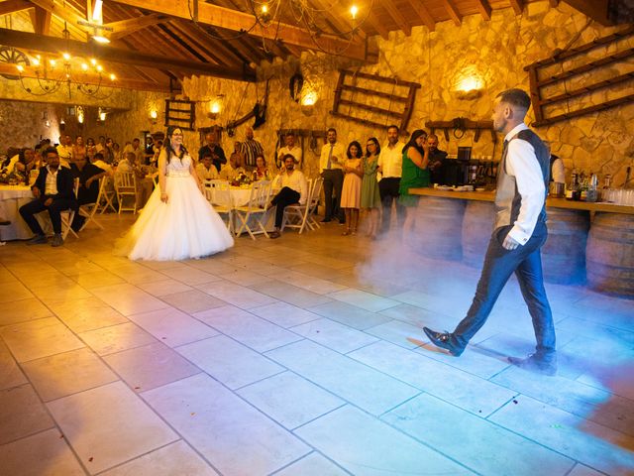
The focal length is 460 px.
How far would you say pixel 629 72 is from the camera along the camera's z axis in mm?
5270

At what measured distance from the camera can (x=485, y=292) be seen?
2.57 meters

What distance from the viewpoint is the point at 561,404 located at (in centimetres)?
228

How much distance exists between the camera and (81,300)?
3.65 metres

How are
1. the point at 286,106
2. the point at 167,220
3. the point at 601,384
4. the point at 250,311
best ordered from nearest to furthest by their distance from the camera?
the point at 601,384 → the point at 250,311 → the point at 167,220 → the point at 286,106

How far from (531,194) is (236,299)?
2412 millimetres

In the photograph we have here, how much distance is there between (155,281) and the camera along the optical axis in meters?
4.29

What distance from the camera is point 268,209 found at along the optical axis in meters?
7.17

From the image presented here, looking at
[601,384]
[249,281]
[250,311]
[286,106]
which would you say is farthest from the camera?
[286,106]

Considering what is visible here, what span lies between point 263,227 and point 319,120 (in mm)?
3632

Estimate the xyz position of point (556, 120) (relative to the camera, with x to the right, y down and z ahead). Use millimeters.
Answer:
(3139, -1540, 5980)

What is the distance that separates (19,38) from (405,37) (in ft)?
22.4

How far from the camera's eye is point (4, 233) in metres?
5.90

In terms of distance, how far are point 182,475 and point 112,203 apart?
340 inches

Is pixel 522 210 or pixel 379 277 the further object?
pixel 379 277

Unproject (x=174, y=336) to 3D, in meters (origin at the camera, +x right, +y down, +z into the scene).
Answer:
(-0.94, 0.65, 3.00)

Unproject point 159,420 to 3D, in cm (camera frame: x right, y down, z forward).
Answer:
(-70, 82, 204)

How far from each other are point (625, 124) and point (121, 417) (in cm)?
607

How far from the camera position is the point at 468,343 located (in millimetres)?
3004

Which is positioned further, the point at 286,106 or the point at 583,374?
the point at 286,106

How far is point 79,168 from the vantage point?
7.86 metres

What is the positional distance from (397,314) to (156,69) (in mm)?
13675

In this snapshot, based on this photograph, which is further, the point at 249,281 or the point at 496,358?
the point at 249,281
